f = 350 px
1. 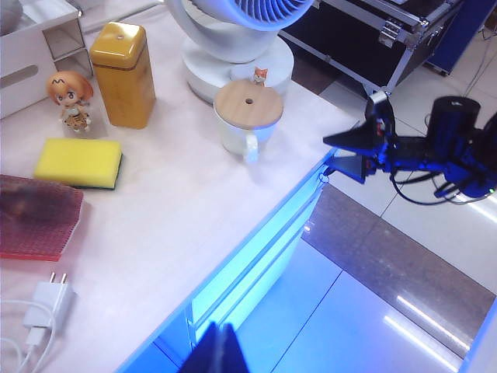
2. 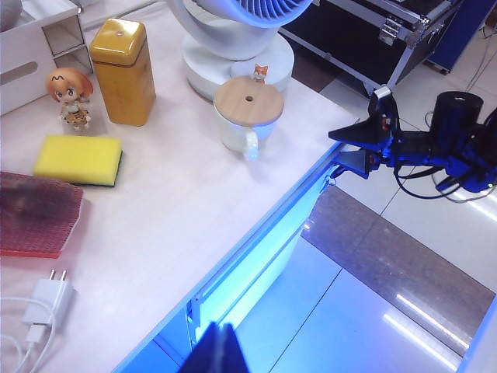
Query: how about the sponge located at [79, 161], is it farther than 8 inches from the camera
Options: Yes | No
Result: Yes
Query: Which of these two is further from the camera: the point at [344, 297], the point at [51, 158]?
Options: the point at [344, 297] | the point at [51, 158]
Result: the point at [344, 297]
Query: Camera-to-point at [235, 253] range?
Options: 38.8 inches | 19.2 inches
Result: 19.2 inches
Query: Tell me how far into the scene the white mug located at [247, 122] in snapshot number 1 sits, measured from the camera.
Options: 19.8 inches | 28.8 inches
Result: 19.8 inches
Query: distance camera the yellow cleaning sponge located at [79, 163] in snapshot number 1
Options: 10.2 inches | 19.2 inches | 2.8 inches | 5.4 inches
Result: 19.2 inches
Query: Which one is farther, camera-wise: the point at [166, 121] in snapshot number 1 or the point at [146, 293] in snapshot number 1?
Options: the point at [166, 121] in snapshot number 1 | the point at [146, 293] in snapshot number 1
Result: the point at [166, 121] in snapshot number 1
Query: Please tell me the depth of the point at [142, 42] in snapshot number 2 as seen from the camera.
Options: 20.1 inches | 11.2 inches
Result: 20.1 inches
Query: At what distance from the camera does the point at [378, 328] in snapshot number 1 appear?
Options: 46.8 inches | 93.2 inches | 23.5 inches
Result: 46.8 inches
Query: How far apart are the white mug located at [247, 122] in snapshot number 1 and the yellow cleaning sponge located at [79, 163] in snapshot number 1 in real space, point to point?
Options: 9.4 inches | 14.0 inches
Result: 9.4 inches
